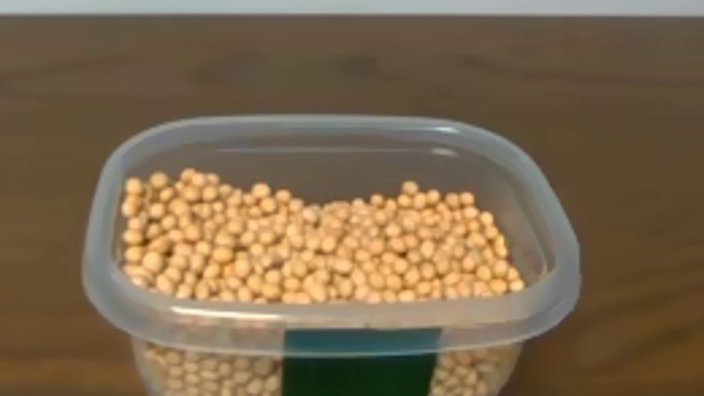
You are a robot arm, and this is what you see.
the spot at [502, 340] camera range: 26.4 cm
camera range to the spot at [204, 340]: 24.8 cm
range the spot at [320, 259] to the spot at [580, 329]: 12.1 cm
depth at the spot at [152, 337]: 25.0 cm
nearer item, the spot at [320, 259] vs the spot at [269, 28]: the spot at [320, 259]
lens-to-spot at [664, 378] distance: 34.8 cm
